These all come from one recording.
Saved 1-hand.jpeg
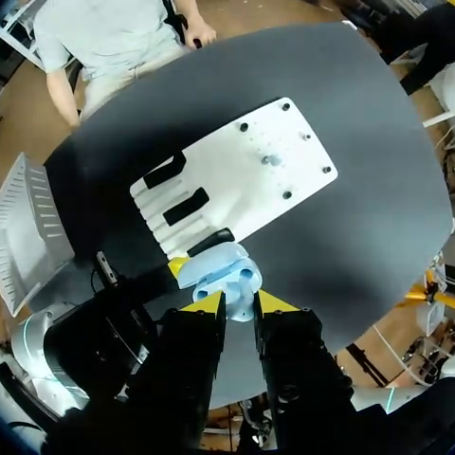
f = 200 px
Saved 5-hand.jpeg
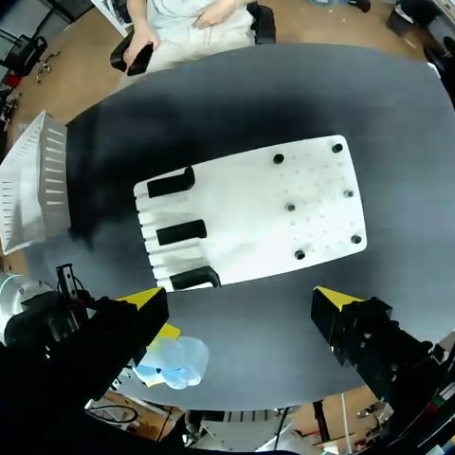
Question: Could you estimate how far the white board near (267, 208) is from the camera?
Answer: ~9.5 inches.

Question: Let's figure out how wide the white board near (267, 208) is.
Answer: ~6.3 inches.

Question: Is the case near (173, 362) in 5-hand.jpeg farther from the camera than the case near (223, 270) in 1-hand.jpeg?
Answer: No.

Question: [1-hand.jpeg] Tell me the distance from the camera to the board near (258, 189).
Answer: ~11.4 inches.

